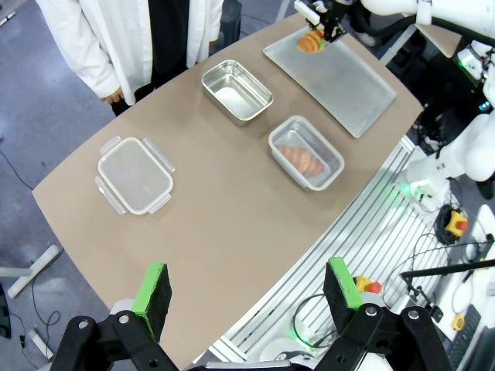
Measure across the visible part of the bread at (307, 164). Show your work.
True size ≈ 10.9 cm
Edge pixels: (289, 146), (318, 175)
Size in the image = √((318 - 289)² + (175 - 146)²) = 41 px
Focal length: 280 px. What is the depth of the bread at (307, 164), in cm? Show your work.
Distance = focal length × true size / size in the image = 280 × 10.9 / 41 = 74.4 cm
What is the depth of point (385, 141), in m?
0.819
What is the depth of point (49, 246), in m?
1.299
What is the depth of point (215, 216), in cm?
66.5
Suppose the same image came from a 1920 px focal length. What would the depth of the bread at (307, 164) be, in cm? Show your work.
Distance = focal length × true size / size in the image = 1920 × 10.9 / 41 = 510.4 cm
